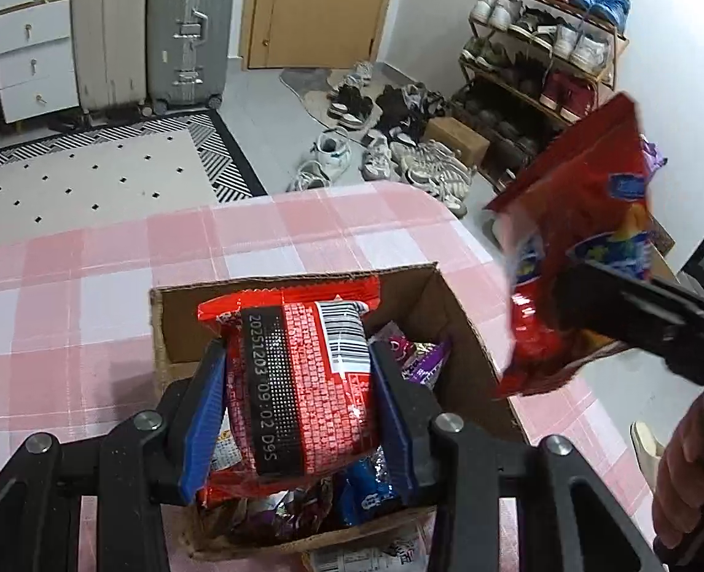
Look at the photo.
please estimate depth for point (x=277, y=233)
[meters] Roughly is fine. Just the number.
0.50
Check whether the distance from the camera to point (x=486, y=341) is below 1 metre. (Y/N)
Y
I wonder if point (x=378, y=413) is further away from the camera than point (x=179, y=64). (Y/N)
N
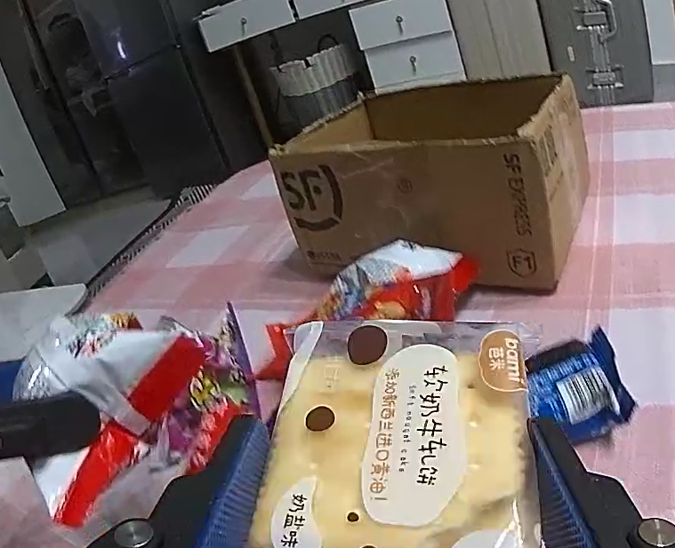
please estimate depth for point (x=406, y=370)
[meters] Roughly is fine. Just the number.
0.12
Check whether the distance from the camera to point (x=182, y=167) is below 4 metres. (Y/N)
Y
I wonder if point (x=296, y=141) is further away from the camera than point (x=322, y=344). (Y/N)
Y
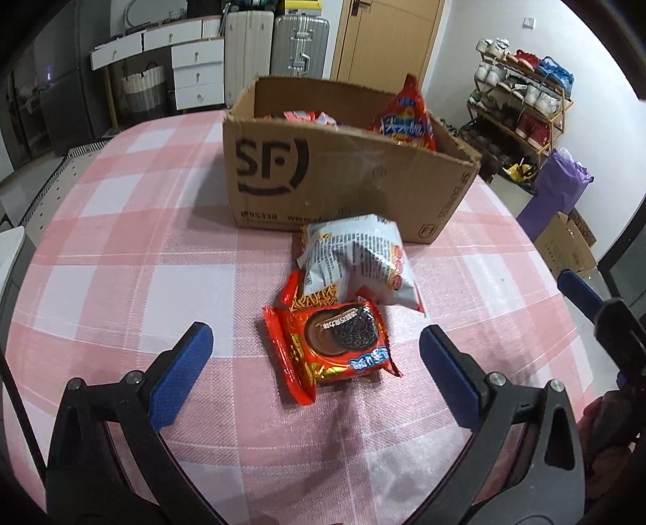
please estimate depth for point (x=189, y=105)
[meters] Roughly is fine. Just the number.
1.58
Check whether the distance from the camera to point (x=314, y=273) is below 0.1 metres. (Y/N)
N
I wonder if point (x=240, y=71) is further away from the camera than point (x=395, y=460). (Y/N)
Y
